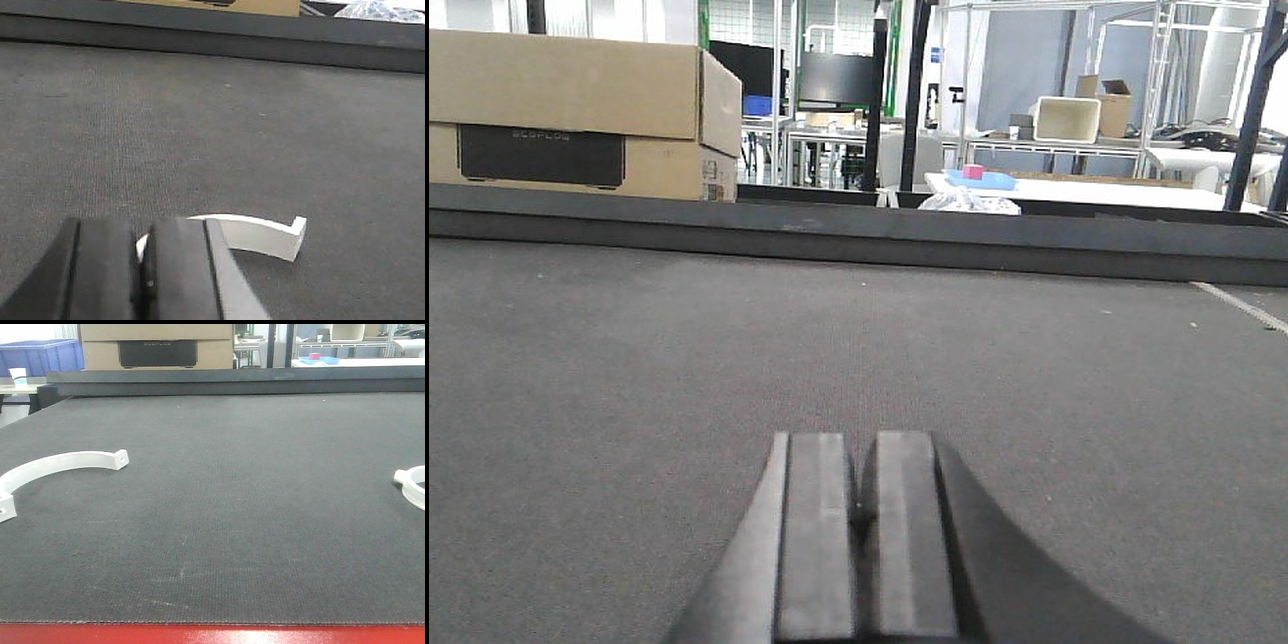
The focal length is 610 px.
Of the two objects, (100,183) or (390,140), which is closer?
(100,183)

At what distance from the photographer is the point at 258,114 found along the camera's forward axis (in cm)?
72.8

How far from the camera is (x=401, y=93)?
90.2cm

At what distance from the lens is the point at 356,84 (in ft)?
3.009

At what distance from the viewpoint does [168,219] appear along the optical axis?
0.108 m

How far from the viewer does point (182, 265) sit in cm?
9.7

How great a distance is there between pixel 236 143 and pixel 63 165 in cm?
18.9

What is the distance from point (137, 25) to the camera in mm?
924

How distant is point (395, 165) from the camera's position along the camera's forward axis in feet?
2.090

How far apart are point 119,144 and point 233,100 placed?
222 millimetres

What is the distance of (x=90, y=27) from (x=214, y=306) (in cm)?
87.9

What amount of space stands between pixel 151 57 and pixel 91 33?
10.5 cm

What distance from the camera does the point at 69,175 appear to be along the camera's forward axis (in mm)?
512

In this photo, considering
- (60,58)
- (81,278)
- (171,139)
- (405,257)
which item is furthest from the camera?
(60,58)

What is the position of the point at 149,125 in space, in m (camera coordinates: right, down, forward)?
(-0.067, -0.037, 0.648)

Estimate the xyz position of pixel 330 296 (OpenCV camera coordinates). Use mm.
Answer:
(73, 84, 412)

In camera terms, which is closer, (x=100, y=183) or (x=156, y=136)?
(x=100, y=183)

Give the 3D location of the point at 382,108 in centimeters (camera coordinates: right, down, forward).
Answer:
(21.8, -6.8, 82.1)

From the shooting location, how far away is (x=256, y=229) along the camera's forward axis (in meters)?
0.438

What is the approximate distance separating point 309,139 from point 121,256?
58.8 cm

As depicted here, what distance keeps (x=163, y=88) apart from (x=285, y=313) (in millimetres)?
447

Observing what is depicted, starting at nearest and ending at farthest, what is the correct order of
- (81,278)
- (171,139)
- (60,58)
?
(81,278), (171,139), (60,58)

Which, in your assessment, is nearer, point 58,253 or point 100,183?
point 58,253
